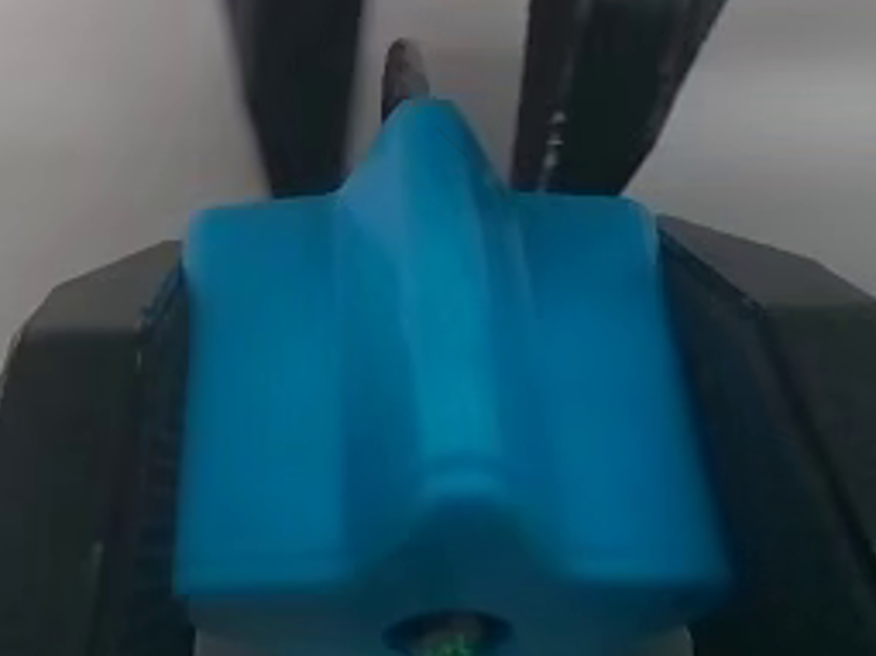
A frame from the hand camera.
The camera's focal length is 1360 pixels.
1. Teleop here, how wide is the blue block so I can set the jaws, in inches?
The blue block: about 1.1 in.
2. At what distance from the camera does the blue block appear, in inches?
Approximately 2.6 in.
